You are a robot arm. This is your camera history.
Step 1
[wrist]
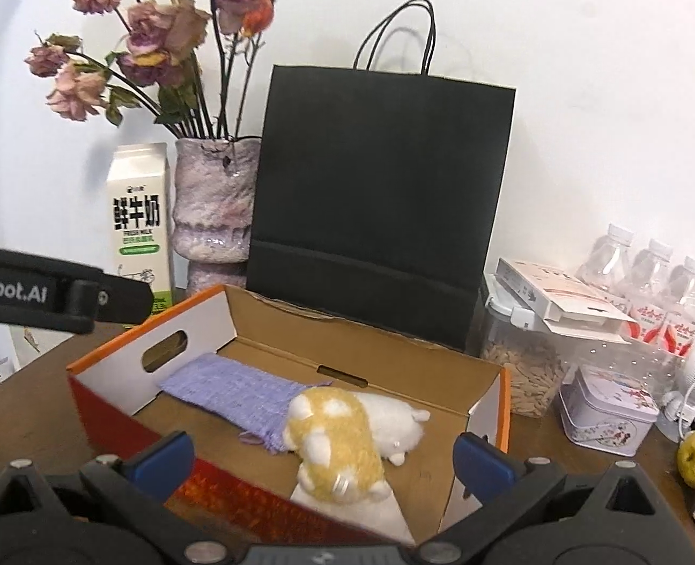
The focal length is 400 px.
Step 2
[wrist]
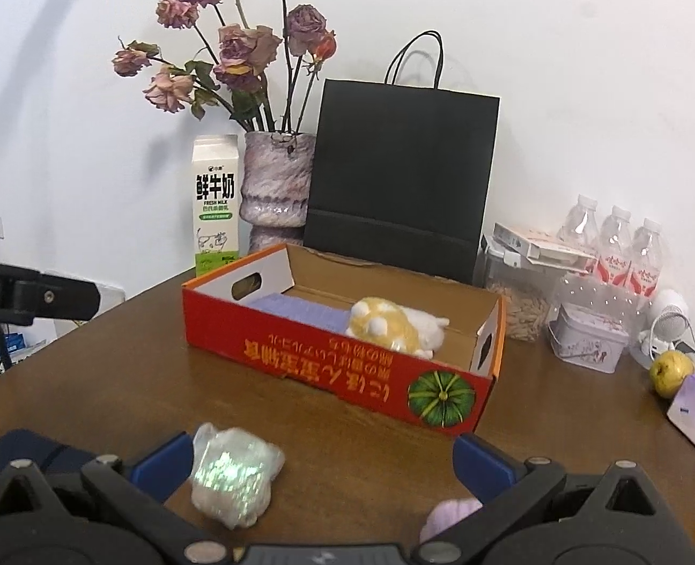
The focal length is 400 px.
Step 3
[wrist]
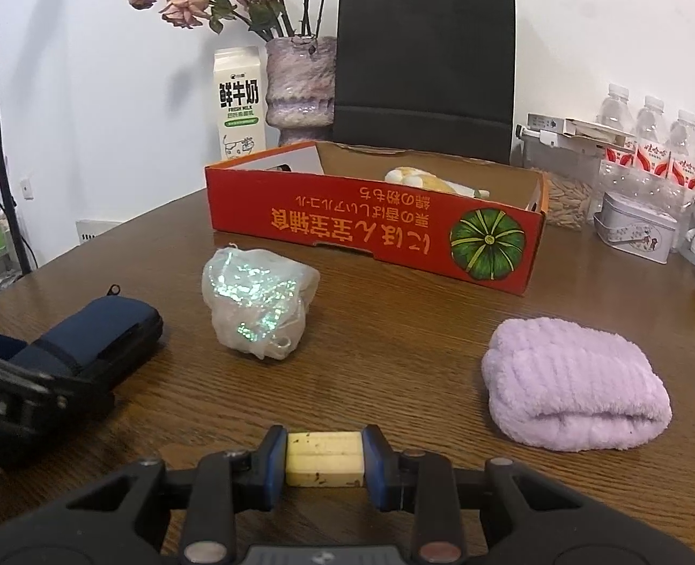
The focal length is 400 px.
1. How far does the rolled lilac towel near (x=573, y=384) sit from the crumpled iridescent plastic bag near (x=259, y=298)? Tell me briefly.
Straight line: 5.9 in.
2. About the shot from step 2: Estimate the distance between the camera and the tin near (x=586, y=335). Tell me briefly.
18.7 in.
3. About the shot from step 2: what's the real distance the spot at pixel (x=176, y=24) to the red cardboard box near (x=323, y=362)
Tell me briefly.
My estimate is 21.5 in.
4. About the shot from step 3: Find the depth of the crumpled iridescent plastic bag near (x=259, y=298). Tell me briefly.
I'd estimate 7.5 in.
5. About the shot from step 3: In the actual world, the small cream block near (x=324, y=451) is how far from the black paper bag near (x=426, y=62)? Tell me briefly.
Looks like 20.0 in.
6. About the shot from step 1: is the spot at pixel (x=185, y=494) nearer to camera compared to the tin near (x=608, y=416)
Yep
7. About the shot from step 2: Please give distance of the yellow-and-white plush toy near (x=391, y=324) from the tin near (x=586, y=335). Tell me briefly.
Close to 11.9 in.
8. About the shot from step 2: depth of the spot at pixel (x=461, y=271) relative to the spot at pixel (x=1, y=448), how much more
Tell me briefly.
My estimate is 13.0 in.
